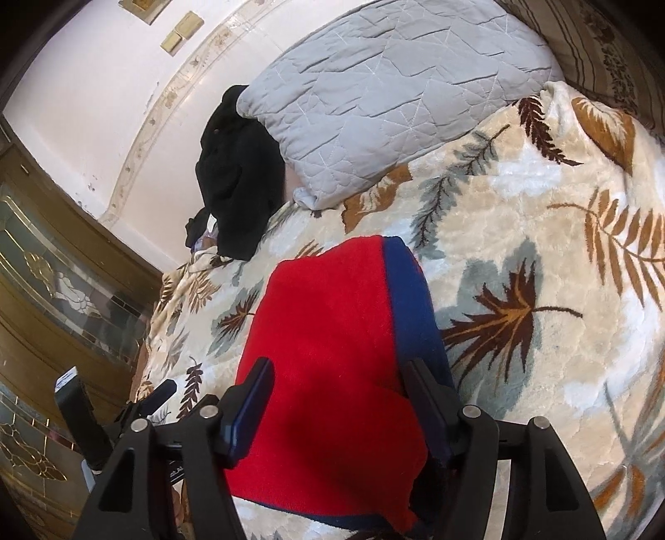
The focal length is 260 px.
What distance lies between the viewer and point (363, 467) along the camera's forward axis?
0.119 meters

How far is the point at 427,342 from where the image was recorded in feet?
0.518

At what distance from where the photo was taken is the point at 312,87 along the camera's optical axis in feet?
1.072

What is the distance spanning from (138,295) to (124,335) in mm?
233

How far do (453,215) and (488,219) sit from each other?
4.1 centimetres

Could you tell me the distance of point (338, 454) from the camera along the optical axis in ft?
0.433

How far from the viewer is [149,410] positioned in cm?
20.5

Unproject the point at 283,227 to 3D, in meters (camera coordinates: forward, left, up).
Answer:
(0.492, 0.108, 0.130)

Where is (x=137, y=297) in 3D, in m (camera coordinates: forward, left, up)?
(1.041, 1.048, -0.023)

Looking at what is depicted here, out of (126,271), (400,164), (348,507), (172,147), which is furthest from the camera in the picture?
(126,271)

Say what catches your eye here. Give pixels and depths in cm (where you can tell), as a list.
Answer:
- wooden glass-panel door (45, 290)
- red garment (332, 332): 20.5 cm

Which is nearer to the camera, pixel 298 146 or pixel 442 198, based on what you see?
pixel 442 198

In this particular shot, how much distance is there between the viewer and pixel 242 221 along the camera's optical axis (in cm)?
53.7

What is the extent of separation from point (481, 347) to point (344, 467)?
12.8cm

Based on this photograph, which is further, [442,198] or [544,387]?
[442,198]

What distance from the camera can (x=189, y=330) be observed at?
0.510 m

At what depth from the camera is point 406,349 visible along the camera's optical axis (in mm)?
162

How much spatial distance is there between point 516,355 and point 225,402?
180 millimetres
